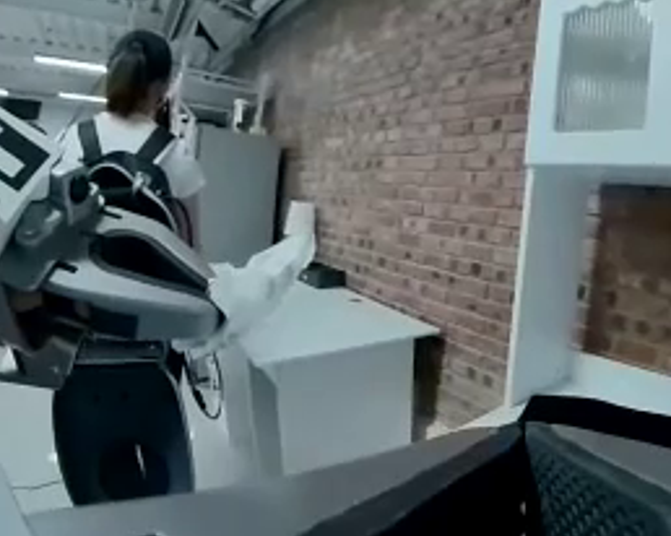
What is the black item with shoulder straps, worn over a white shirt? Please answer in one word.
Backpack
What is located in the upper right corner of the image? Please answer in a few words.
A white cabinet with a textured glass panel
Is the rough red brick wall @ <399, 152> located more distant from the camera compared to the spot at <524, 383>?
yes
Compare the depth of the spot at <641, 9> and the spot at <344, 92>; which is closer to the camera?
the spot at <641, 9>
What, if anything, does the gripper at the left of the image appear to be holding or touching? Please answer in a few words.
A crumpled, whitish translucent material
